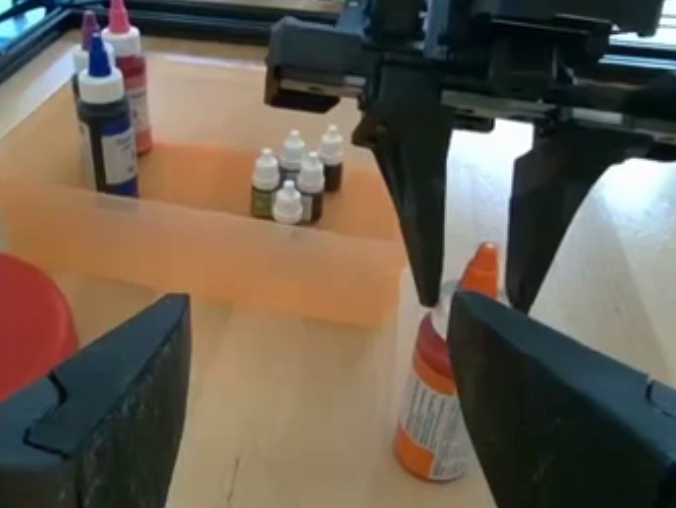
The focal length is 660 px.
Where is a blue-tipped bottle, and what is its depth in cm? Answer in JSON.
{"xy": [102, 98], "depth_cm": 41.6}
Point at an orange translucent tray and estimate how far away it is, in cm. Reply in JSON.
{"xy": [175, 240], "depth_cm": 35.6}
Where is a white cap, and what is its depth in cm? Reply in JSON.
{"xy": [264, 165], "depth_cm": 42.8}
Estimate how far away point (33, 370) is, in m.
0.297
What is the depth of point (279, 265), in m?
0.347
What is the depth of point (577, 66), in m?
0.253
